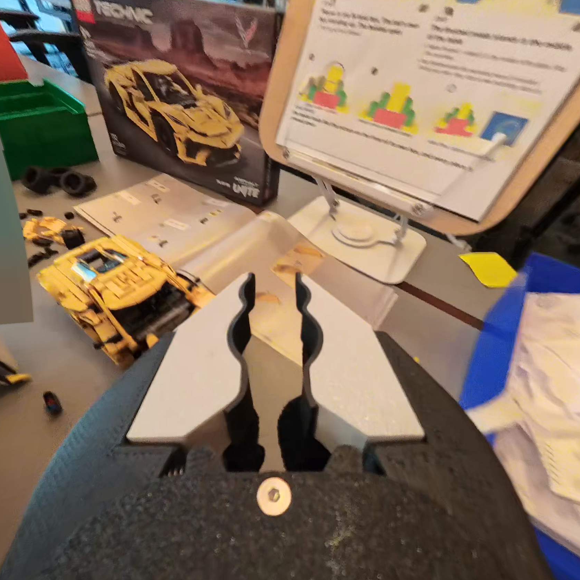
(1) I want to know how far the spot at pixel (417, 289) is from the camera.
Solution: About 0.433 m
(2) I want to know how far the spot at pixel (385, 37) is from the camera.
Solution: About 0.321 m
(3) What depth does the camera see the spot at pixel (274, 394) at?
Solution: About 0.297 m
(4) Please compute the straight-line distance between the spot at pixel (337, 430) and the spot at pixel (105, 213).
Solution: About 0.552 m
(5) Depth comparison between the spot at pixel (337, 430) and the spot at pixel (333, 339): which is farther?
Solution: The spot at pixel (333, 339)
